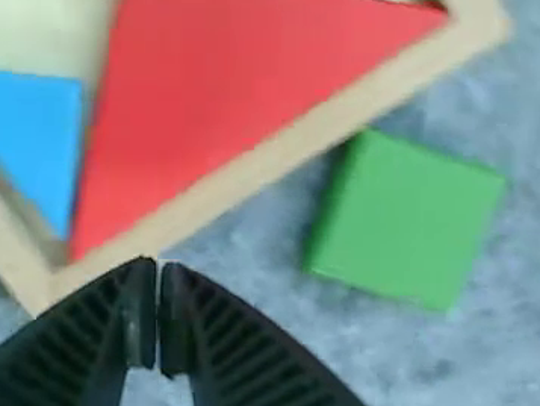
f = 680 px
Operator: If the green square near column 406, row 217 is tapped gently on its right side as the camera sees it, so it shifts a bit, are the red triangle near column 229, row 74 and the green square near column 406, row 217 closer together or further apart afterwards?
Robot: Closer together
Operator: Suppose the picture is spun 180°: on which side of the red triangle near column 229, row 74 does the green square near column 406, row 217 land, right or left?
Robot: Left
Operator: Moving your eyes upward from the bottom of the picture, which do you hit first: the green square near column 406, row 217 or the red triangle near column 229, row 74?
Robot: The green square
